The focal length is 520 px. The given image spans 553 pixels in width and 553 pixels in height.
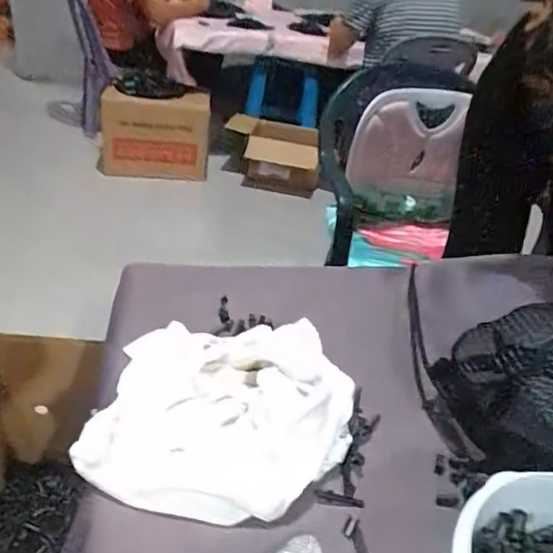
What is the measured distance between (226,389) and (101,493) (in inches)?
4.68

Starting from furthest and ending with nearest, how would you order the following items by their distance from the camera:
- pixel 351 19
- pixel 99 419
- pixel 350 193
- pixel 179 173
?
1. pixel 179 173
2. pixel 351 19
3. pixel 350 193
4. pixel 99 419

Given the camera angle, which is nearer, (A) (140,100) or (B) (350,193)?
(B) (350,193)

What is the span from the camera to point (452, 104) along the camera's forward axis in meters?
1.00

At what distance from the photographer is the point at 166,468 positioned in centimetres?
37.9

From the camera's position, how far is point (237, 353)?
1.486ft

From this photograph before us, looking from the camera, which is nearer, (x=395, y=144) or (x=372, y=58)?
(x=395, y=144)

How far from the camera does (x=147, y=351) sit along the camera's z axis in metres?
0.48

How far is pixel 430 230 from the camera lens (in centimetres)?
109.9

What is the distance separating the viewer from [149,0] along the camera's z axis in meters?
1.92

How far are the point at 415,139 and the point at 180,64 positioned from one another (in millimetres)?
1248

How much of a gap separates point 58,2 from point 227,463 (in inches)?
94.89

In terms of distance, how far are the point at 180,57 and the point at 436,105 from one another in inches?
48.28

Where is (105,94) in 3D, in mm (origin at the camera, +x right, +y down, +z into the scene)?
(-664, -704, 2024)

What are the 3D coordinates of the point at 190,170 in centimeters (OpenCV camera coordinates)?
(-32.4, -40.1, 197.8)

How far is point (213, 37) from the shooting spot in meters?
1.97

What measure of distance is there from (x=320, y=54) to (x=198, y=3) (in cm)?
55.4

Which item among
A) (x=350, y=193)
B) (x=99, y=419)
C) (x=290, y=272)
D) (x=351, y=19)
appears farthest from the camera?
(x=351, y=19)

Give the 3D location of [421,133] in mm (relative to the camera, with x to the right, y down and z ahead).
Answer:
(289, -285, 1040)

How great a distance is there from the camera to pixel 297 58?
210.1 centimetres

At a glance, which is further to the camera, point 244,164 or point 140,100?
point 244,164

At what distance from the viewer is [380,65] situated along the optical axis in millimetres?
1869

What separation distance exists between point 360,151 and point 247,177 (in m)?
1.06
